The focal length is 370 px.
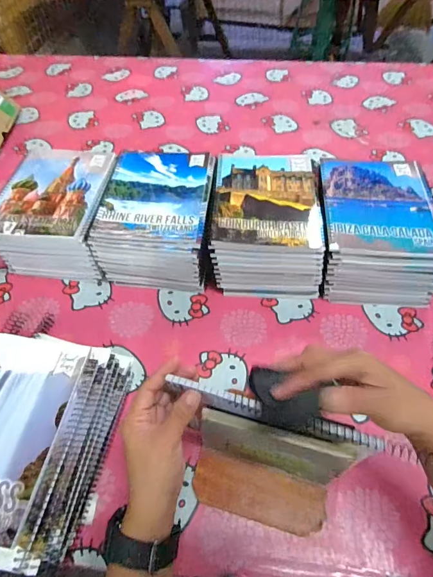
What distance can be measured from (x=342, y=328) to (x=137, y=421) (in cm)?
34.1

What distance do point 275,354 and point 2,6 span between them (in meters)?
2.059

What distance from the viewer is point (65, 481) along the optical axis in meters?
0.363

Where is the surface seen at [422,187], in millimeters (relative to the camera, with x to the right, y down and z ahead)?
(305, -150, 547)

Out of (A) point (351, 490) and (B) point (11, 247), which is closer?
(A) point (351, 490)

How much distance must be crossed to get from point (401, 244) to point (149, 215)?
0.343 metres

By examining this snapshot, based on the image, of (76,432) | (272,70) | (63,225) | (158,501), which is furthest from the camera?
(272,70)

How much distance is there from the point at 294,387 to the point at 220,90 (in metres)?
0.917

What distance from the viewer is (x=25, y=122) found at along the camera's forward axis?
0.891 m

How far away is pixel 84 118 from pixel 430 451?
963 millimetres

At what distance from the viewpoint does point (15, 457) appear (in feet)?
1.182

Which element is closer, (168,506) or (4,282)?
(168,506)

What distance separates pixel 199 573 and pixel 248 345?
270 mm

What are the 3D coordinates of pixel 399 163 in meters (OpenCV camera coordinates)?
(0.288, -0.197, 0.582)

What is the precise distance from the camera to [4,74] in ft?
3.406

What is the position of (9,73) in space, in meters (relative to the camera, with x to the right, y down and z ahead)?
(-0.591, -0.615, 1.042)

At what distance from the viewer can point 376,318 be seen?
55.4cm

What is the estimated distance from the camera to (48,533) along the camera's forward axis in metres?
0.342

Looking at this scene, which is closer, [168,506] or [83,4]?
[168,506]

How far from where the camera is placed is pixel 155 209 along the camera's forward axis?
528 mm

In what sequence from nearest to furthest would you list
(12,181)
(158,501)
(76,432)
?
(158,501)
(76,432)
(12,181)

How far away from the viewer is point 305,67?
1.052 metres

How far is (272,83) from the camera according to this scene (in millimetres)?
1002
